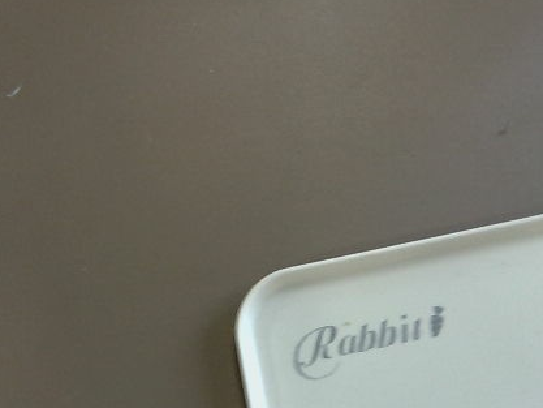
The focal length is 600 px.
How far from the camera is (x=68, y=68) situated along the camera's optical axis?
14.80 inches

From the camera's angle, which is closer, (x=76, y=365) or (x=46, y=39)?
(x=76, y=365)

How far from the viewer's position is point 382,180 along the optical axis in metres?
0.362

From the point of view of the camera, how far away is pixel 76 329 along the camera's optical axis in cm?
33.7

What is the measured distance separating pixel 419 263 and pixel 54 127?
233 mm

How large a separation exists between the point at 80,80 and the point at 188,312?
0.525 feet

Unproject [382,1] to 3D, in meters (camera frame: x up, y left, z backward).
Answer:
(0.128, -0.070, -0.395)

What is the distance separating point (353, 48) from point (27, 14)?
0.677 feet

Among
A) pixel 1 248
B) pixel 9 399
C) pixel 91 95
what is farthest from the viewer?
pixel 91 95

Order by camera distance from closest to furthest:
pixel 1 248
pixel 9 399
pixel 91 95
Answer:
1. pixel 9 399
2. pixel 1 248
3. pixel 91 95

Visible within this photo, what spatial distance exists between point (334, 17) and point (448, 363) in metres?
0.220

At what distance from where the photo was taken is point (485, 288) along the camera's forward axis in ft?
1.135

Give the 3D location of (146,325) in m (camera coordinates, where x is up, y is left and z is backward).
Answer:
(-0.069, 0.072, -0.338)

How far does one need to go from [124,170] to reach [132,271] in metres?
0.062

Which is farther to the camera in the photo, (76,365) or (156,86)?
(156,86)

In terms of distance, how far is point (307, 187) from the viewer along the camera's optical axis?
0.361m

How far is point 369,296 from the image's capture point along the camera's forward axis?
1.121 feet

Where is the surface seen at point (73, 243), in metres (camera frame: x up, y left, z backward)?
(-0.023, 0.117, -0.350)

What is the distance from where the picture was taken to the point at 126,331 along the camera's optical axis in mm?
337

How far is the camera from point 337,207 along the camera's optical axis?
358 mm

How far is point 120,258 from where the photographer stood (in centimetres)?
34.8

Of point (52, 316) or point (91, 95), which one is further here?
point (91, 95)

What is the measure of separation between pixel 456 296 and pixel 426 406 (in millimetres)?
63
